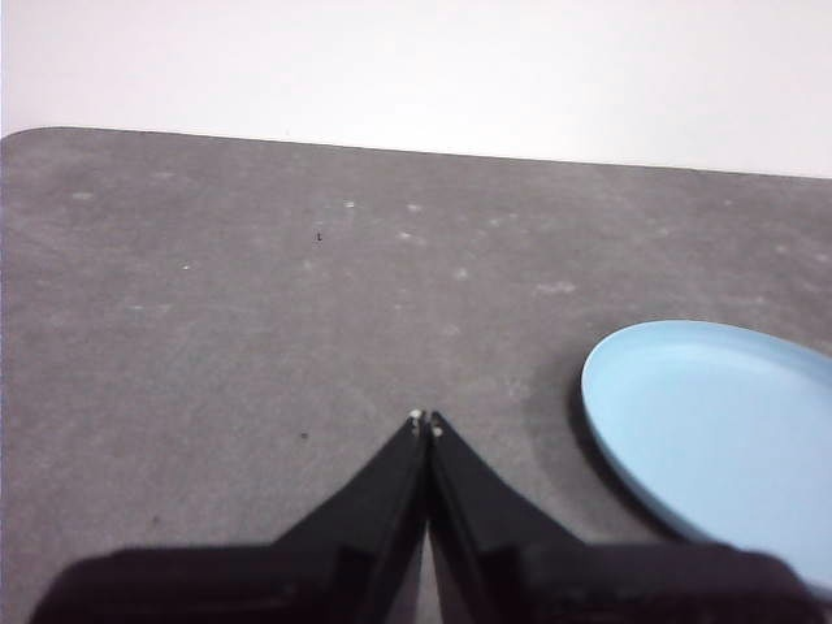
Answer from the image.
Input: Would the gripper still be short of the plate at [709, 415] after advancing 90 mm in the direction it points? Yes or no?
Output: Yes.
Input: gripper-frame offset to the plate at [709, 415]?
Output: Right by 169 mm, down by 110 mm, forward by 196 mm.
